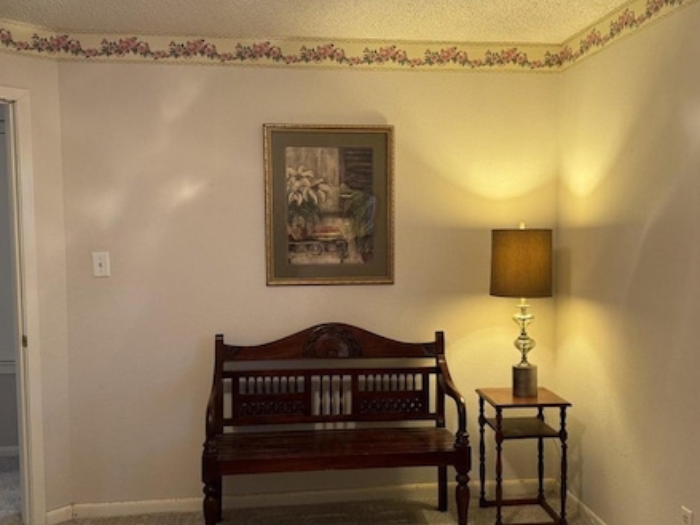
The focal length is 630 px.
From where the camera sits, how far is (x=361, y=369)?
10.2ft

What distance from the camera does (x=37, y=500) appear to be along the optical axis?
3008 mm

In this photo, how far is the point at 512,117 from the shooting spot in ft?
10.7

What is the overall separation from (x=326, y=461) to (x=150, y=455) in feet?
3.31

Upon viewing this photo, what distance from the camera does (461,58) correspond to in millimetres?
3224

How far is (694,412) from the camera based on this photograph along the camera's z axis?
7.20 ft

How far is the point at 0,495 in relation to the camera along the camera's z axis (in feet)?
11.2

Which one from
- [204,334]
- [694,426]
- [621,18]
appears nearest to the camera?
[694,426]

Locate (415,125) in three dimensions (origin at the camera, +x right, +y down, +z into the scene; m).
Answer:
(0.33, -0.69, 3.22)

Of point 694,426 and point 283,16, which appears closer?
point 694,426

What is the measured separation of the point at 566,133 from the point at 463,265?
85 cm

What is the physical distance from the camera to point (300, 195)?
318cm

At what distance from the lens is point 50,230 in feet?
10.00

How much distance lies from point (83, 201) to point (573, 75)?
247 cm

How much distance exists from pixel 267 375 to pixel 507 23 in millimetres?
1994

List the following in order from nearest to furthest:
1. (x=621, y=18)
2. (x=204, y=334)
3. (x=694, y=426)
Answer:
(x=694, y=426)
(x=621, y=18)
(x=204, y=334)

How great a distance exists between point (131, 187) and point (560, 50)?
2264 mm

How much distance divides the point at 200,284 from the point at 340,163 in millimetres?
921

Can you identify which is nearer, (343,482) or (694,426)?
(694,426)

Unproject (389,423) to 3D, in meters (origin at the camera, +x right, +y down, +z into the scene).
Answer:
(0.21, 0.83, 3.22)

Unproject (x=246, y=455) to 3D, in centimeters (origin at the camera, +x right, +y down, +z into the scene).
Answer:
(-44, 83, 269)

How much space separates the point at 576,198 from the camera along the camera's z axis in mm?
3096
